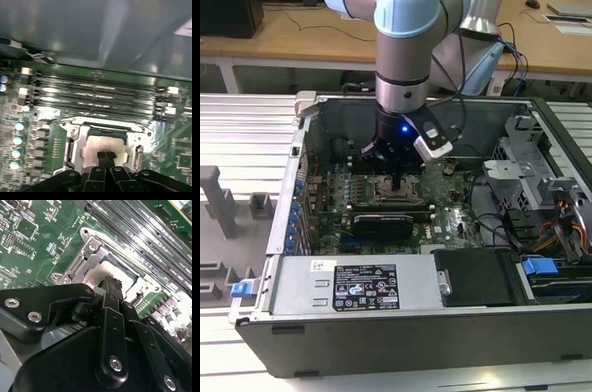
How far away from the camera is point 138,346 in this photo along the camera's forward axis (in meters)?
0.08

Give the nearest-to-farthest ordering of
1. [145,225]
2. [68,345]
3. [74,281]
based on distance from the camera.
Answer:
1. [68,345]
2. [145,225]
3. [74,281]

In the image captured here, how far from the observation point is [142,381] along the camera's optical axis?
68 millimetres

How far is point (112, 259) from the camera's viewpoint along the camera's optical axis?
15.1 cm

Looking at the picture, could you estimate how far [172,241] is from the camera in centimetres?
14.4

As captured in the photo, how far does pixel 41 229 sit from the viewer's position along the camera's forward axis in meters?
0.14

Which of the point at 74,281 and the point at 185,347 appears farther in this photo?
the point at 185,347

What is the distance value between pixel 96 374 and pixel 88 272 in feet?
0.36

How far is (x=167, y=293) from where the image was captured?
0.568 feet

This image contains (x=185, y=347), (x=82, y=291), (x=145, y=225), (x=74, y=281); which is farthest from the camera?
(x=185, y=347)

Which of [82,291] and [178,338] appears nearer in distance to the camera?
[82,291]

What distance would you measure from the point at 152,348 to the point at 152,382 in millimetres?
22

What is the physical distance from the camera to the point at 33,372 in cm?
5.3

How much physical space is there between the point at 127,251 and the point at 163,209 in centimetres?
4.6

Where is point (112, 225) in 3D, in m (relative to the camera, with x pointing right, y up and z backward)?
(0.014, 0.062, -0.139)

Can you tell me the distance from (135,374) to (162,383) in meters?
0.01

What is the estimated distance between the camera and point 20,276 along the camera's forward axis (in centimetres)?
17.1

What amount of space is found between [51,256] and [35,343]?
0.11 m

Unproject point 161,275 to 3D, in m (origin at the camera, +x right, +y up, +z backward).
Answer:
(0.068, 0.021, -0.162)

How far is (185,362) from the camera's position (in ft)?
0.28

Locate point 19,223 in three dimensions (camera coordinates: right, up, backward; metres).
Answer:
(-0.069, 0.066, -0.144)

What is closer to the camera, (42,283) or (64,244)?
(64,244)

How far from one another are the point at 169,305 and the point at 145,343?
0.11 m
